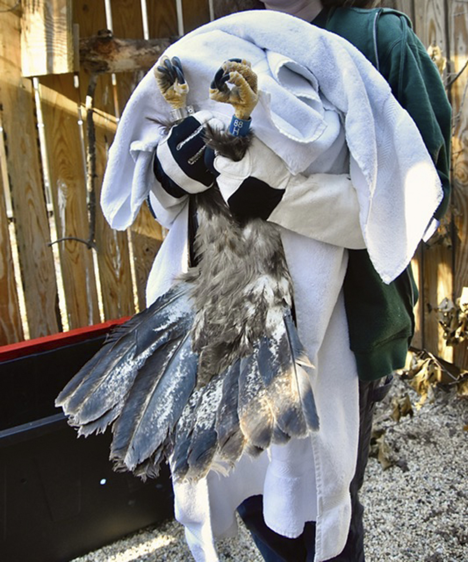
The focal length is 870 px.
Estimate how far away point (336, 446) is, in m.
1.53
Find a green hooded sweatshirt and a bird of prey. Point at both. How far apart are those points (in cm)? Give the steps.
Green hooded sweatshirt: pixel (433, 123), depth: about 149.7 cm
Bird of prey: pixel (204, 338), depth: about 156.1 cm
Gap in the image plane: about 54.4 cm
Depth gap = 156.1 - 149.7 = 6.4 cm
Total distance = sqrt(gap in the image plane^2 + depth gap^2) = sqrt(54.4^2 + 6.4^2) = 54.8 cm
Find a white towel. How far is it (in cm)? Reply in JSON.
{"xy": [295, 125], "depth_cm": 139.8}
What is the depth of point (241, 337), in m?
1.53
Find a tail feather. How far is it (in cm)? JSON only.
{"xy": [159, 408], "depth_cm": 149.8}
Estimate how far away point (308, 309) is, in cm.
150.9
